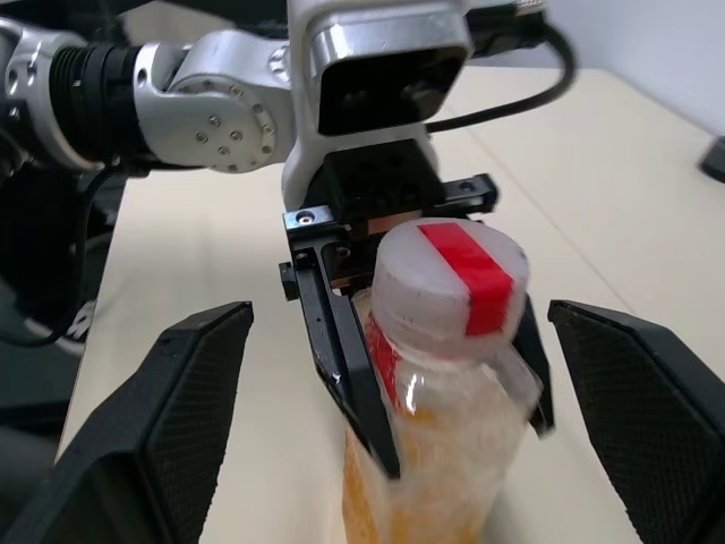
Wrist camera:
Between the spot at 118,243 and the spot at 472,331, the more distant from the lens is the spot at 118,243.
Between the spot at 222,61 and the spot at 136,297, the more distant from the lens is the spot at 136,297.
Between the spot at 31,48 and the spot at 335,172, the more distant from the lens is the spot at 31,48.
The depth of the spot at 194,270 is 32.6 centimeters.
